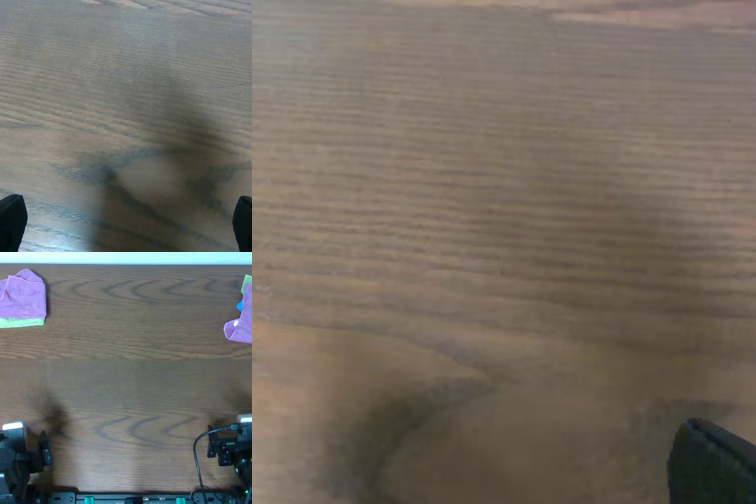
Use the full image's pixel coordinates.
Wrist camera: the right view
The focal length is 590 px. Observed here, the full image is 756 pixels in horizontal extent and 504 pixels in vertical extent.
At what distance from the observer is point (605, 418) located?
197 millimetres

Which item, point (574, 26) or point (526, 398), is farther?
point (574, 26)

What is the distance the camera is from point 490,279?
0.699 feet

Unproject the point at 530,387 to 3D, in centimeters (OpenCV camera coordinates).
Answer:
(0.8, 4.4, 19.6)

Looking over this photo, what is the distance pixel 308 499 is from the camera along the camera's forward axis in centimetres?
16.5

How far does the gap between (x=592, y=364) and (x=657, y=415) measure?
2.5 centimetres

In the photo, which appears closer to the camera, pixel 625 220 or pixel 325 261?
pixel 325 261

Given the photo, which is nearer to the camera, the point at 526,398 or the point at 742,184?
the point at 526,398

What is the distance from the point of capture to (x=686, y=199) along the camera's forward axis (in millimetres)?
248

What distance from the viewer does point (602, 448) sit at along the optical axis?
191 millimetres

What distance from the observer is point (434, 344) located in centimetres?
19.7

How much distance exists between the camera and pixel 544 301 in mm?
213

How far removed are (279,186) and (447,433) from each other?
0.111 m

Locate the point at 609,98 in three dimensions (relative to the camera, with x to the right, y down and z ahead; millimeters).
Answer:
(44, -67, 268)

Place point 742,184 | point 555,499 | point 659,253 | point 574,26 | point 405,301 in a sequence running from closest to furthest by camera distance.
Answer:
point 555,499, point 405,301, point 659,253, point 742,184, point 574,26

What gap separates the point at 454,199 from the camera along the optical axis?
22.7 cm

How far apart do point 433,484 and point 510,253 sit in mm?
86

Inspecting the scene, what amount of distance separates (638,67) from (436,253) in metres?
0.136

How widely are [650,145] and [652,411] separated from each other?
0.112m

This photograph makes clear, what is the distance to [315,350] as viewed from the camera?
187mm

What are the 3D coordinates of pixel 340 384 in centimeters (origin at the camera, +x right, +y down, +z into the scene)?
(-5.2, 4.3, 18.3)

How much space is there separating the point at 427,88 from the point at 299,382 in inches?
5.44

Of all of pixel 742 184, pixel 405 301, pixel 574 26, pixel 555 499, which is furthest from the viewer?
pixel 574 26
